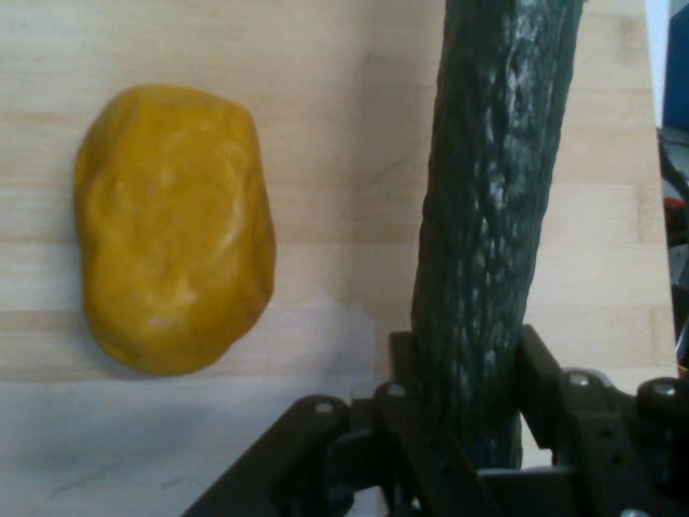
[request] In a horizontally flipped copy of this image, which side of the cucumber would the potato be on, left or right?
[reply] right
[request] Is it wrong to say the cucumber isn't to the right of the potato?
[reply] yes
